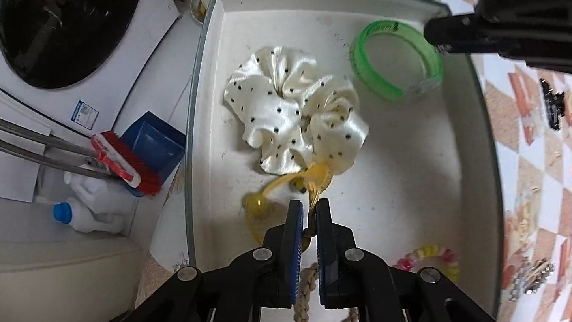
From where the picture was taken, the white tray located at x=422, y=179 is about 7 inches away.
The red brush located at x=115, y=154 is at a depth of 20 inches.
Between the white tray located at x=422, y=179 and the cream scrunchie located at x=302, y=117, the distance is 4 inches.
